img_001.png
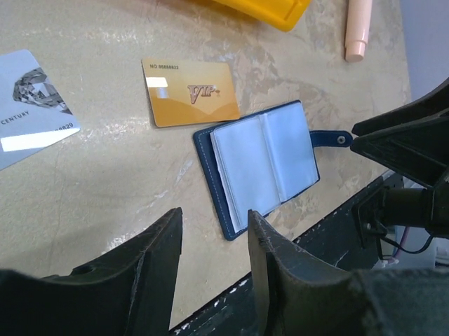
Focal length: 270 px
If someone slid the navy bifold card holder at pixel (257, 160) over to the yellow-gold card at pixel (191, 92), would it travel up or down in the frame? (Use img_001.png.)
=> Up.
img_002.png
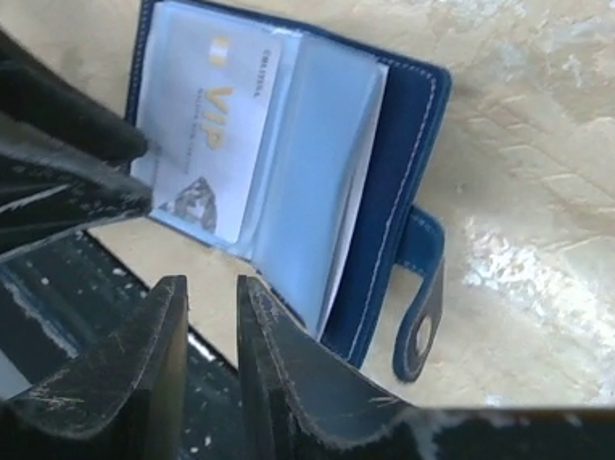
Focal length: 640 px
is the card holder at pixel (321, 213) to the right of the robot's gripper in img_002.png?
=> Yep.
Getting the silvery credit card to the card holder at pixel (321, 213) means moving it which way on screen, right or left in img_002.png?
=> Right.
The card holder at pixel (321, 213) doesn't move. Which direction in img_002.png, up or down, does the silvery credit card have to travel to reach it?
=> Down.
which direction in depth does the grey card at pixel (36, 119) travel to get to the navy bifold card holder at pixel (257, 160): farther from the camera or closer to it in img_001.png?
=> Farther.
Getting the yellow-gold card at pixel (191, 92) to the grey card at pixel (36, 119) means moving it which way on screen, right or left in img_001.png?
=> Left.
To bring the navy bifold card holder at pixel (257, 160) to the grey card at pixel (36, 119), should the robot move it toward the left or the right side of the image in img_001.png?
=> Left.
